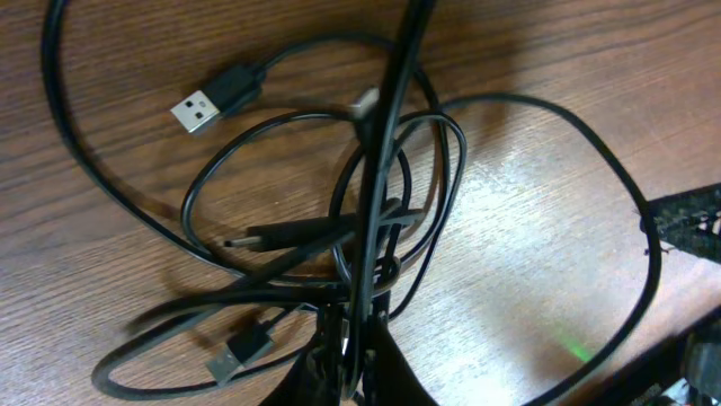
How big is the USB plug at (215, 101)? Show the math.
True size ≈ 3.2 cm
Opposite edges: (182, 125), (257, 73)
Size in the image = √((257 - 182)² + (125 - 73)²) = 91 px
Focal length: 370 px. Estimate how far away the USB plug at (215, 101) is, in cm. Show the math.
Depth = focal length · true size / size in the image = 370 · 3.2 / 91 = 13.0 cm
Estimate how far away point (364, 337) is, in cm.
8.2
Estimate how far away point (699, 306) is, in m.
0.37
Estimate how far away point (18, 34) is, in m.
0.11
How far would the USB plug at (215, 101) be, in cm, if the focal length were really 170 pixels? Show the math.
Depth = focal length · true size / size in the image = 170 · 3.2 / 91 = 6.0 cm
